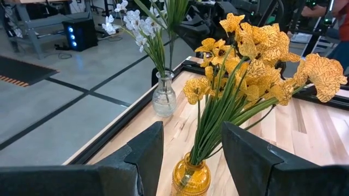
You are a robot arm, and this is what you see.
camera distance difference the spot at (92,25) vs the amber vase located at (191,175):
2.9 meters
range the amber vase located at (191,175) to the spot at (92,25):
3.7 meters
the spot at (28,73) range from camera:
2.4 meters
foreground pick, the spot at (72,74) vs the spot at (246,24):
The spot at (246,24)
the spot at (20,88) distance from lens:
2.1 meters
the spot at (159,87) to the spot at (210,64) depth separation:
0.3 meters
